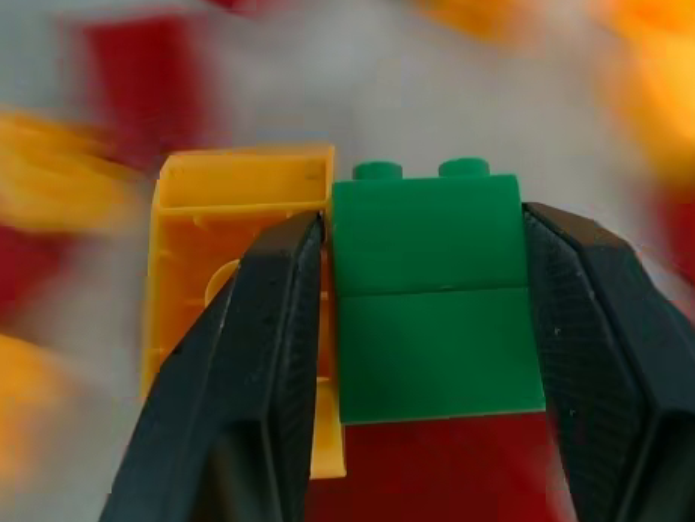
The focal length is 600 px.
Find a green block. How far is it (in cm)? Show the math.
Pixel: (428, 353)
Endpoints: (434, 293), (443, 417)
Span in pixels = √((443 − 434)² + (417 − 293)²) = 124 px
Physical span ≈ 1.9 cm
Depth = focal length × physical span / span in pixels = 600 × 1.9 / 124 = 9.2 cm
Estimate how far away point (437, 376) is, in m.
0.092
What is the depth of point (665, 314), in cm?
6.6
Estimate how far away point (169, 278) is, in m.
0.105
